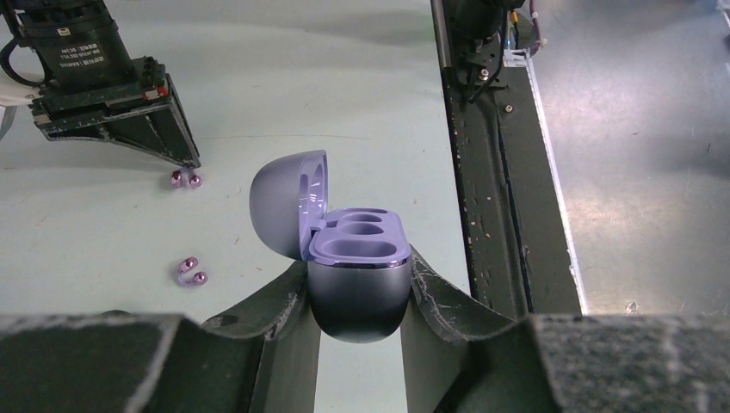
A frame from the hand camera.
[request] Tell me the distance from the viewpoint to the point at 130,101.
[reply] 305 millimeters.
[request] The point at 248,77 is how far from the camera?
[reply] 438 millimeters.
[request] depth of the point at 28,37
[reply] 268 millimeters.
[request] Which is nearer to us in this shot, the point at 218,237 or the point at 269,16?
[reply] The point at 218,237.
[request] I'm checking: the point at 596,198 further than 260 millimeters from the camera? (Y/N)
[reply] Y.
